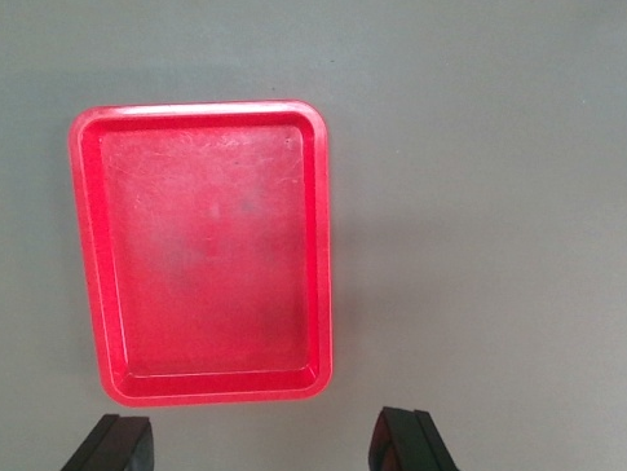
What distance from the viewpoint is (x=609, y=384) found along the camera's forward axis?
24.74 inches

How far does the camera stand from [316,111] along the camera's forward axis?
20.35 inches

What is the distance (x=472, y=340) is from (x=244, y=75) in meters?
0.403

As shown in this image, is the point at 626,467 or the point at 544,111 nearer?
the point at 544,111

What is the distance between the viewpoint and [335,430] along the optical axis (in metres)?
0.615

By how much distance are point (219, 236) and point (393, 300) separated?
0.216 meters

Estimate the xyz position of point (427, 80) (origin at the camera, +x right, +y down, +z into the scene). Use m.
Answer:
(0.121, -0.164, 0.546)

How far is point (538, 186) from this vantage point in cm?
57.5

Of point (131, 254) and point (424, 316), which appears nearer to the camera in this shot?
point (131, 254)

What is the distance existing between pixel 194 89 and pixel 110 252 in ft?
0.655

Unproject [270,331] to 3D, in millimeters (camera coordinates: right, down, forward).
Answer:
(-50, 114, 583)

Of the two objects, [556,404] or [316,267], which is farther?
[556,404]

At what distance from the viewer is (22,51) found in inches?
20.19

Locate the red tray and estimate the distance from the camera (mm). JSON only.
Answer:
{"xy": [206, 249], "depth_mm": 560}

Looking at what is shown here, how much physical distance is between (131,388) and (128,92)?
33.0cm

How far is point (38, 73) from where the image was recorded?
1.698 ft

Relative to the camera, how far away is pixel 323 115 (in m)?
0.545

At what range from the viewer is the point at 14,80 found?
1.696ft
